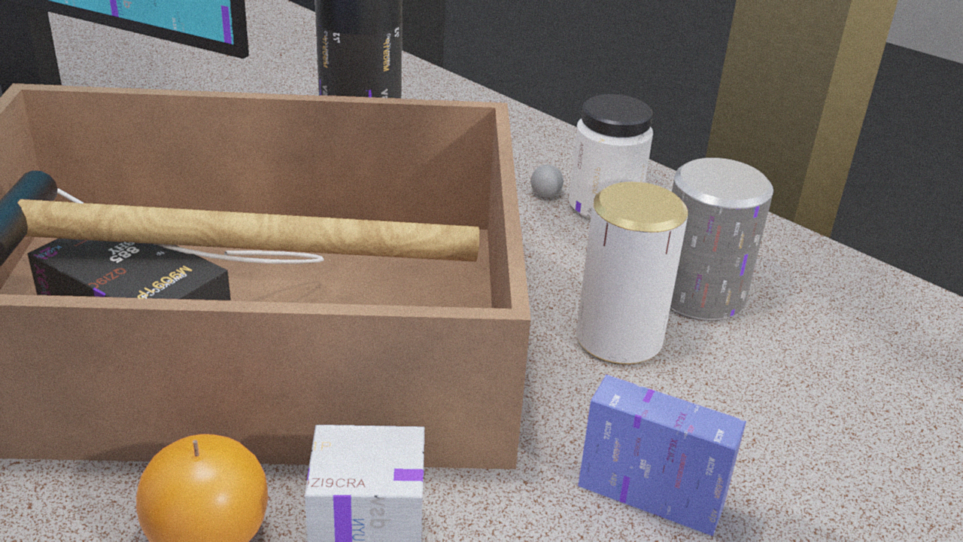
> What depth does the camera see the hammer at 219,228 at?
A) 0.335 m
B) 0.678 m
B
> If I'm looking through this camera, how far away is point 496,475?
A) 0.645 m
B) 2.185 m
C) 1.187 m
A
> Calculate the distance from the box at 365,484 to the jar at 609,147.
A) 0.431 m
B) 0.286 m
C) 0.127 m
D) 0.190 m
A
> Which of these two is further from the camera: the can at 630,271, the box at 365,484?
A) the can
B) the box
A
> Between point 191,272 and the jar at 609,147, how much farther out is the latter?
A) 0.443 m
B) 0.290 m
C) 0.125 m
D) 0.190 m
D
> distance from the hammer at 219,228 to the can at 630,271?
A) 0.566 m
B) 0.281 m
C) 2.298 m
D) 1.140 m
B
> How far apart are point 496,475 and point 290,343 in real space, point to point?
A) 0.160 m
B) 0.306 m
A
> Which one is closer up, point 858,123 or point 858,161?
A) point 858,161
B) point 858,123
B
